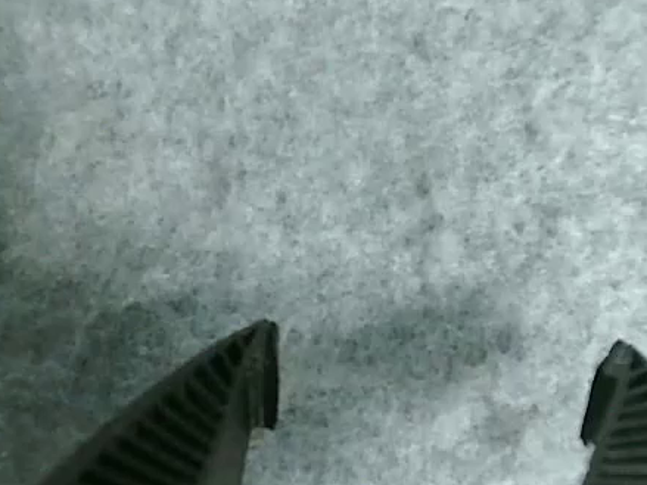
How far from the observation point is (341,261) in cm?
13.3

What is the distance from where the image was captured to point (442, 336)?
132 mm

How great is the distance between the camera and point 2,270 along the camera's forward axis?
0.13 m

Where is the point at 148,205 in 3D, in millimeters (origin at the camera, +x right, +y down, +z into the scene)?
(-35, -7, 134)

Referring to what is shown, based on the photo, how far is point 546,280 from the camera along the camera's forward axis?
133 millimetres

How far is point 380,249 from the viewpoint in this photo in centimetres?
13.4

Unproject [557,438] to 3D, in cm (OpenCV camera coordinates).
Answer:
(4.5, 3.8, 13.1)

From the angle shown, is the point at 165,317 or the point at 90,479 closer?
the point at 90,479

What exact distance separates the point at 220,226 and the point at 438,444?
0.06 meters

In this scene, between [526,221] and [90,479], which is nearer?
[90,479]

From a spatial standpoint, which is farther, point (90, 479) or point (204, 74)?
point (204, 74)

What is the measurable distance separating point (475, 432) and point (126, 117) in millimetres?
94

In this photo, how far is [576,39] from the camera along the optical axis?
13.8 centimetres

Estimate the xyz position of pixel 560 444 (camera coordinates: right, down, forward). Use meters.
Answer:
(0.046, 0.039, 0.130)

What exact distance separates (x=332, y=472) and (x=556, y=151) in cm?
7.8

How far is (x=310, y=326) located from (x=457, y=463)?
0.04m

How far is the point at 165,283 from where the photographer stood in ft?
0.43

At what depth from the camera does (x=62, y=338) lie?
0.430ft

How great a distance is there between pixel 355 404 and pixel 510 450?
0.03m

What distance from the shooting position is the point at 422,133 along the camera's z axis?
13.6 centimetres

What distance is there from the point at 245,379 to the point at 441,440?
0.04 m
